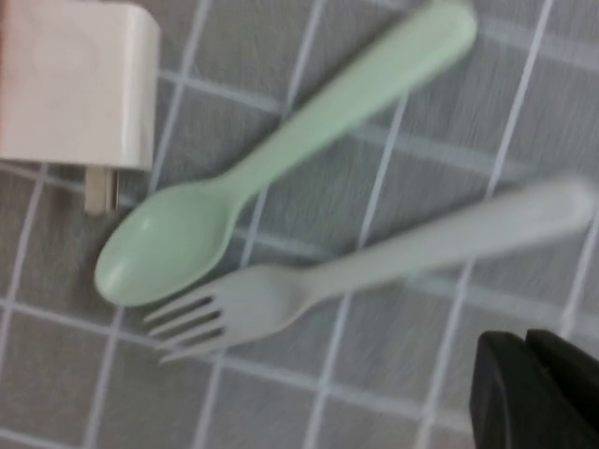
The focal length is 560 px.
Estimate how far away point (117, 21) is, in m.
0.18
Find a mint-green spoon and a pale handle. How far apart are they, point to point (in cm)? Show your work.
Mint-green spoon: at (173, 238), depth ≈ 21.2 cm
Pale handle: at (533, 215), depth ≈ 20.6 cm
Difference in the image plane ≈ 13.2 cm
Depth difference = 21.2 - 20.6 = 0.6 cm
Total distance = √(difference in the image plane² + depth difference²) = √(13.2² + 0.6²) = 13.2 cm
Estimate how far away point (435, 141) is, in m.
0.21
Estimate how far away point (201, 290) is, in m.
0.21
